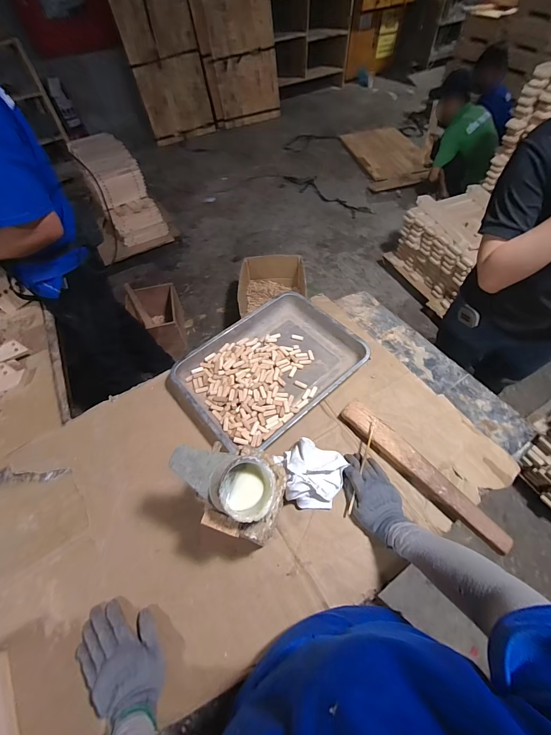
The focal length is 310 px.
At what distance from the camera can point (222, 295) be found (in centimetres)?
198.6

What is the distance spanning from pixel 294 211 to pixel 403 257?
102.2cm

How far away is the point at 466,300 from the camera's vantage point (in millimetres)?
841

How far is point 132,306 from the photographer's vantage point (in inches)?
64.33

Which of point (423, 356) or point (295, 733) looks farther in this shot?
point (423, 356)

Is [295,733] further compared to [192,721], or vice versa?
[192,721]

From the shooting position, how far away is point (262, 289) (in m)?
1.793

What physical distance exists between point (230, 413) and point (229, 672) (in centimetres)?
40.9

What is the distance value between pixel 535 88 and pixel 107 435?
2094 millimetres

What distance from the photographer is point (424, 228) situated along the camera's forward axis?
1563mm

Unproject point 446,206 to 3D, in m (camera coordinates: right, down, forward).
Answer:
(0.925, -0.872, 1.668)

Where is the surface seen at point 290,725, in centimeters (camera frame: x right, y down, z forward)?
(1.2, 28.5, 24.6)

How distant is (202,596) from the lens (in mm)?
501

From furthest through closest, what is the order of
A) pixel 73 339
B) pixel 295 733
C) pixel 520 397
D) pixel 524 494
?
pixel 520 397
pixel 524 494
pixel 73 339
pixel 295 733

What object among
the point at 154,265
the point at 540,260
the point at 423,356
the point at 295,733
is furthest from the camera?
the point at 154,265

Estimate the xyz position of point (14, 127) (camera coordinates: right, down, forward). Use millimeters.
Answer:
(-546, -502, 645)

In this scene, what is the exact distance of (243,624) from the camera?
484 mm

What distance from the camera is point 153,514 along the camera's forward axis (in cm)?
57.6

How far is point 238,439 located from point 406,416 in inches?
14.21

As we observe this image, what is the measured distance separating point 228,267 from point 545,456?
1847mm

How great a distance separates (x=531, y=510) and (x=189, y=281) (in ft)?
7.075

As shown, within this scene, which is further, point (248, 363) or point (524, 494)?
point (524, 494)

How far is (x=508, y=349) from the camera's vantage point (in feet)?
2.860
